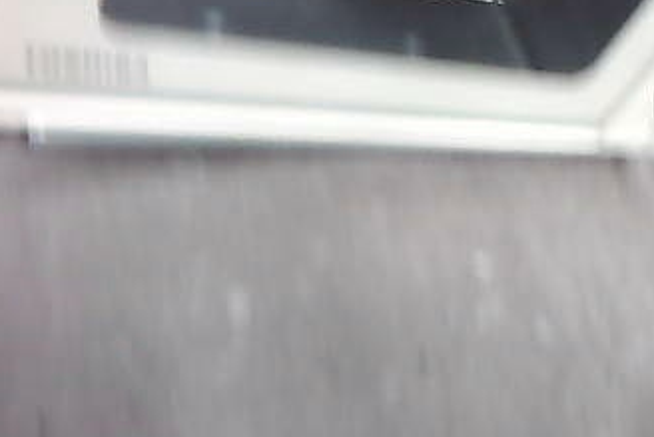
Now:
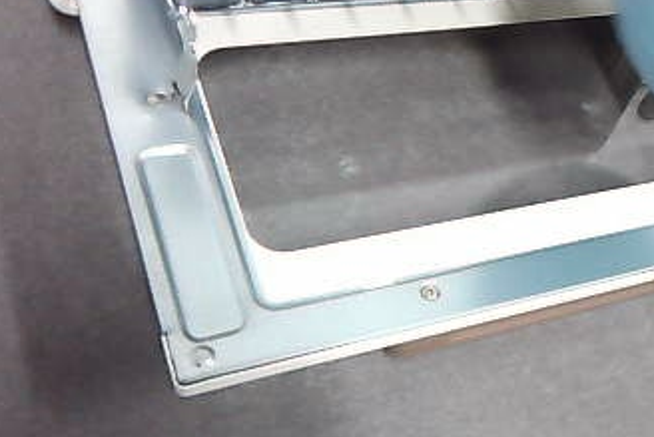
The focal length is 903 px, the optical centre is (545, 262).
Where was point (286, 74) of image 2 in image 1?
[181, 200]
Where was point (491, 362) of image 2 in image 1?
out of view
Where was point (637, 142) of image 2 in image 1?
[524, 301]
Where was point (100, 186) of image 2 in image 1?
out of view
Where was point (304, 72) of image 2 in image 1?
[200, 200]
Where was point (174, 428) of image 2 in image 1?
out of view
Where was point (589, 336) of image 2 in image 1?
out of view
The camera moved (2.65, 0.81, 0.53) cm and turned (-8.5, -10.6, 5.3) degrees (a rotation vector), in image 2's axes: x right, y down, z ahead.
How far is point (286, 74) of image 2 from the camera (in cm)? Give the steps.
In image 1: (181, 200)
Lens distortion: small
Corrected for the turn = (181, 200) rotated by (8.5, 10.6, -5.3) degrees = (349, 96)
Shift in x = 349 - 286 = 63 px
Pixels from centre = 349 - 545 = -196 px
Depth = (focal length * move right - pixels from centre * move ahead) / shift = (903 * 2.65 - (-196) * 0.53) / 63 = (2392.95 - (-103.88)) / 63 = 2496.83 / 63 = 39.6 cm
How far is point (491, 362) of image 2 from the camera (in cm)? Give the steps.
In image 1: out of view, so can't triangulate
Estimated depth ~ 35.9 cm
